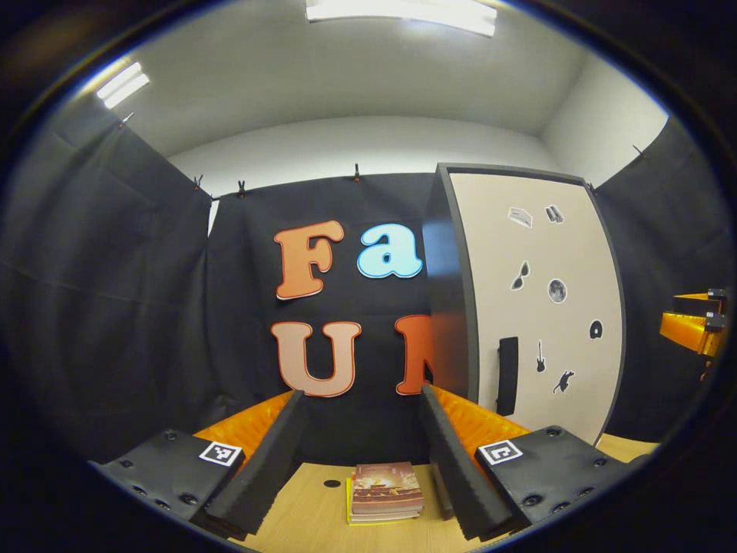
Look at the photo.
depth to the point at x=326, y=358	30.5 inches.
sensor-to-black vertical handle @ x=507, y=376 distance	11.9 inches.
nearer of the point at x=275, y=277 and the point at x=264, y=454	The point at x=264, y=454.
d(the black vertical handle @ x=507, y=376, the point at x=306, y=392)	27.0 inches.
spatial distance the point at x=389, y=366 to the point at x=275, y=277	21.1 inches.
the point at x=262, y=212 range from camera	37.6 inches.
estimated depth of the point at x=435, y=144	71.8 inches.
